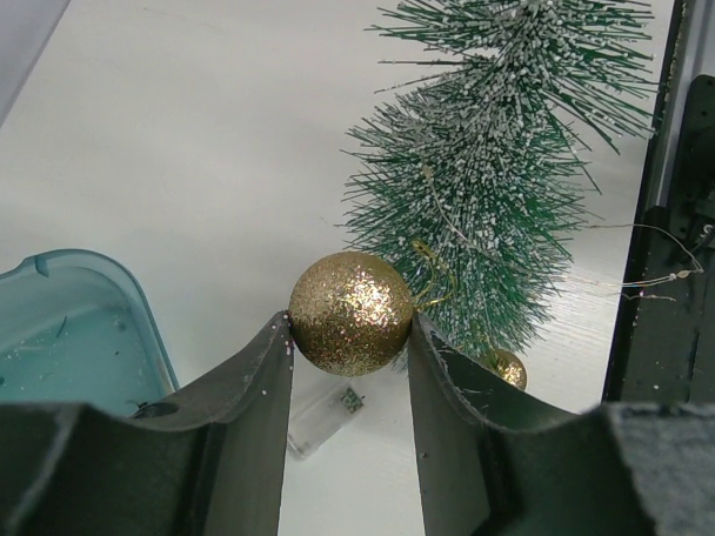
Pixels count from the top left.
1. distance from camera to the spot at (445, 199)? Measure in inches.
It's about 6.2 in away.
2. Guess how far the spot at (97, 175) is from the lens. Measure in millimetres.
The camera is 505 mm from the spot at (97, 175).
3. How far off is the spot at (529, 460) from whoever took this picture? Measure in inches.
Roughly 1.9 in.
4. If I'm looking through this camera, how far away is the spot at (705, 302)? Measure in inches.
17.7 in or so.
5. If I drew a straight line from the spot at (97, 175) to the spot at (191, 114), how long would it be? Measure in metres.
Roughly 0.123 m in a straight line.
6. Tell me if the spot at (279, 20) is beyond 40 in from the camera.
Nope
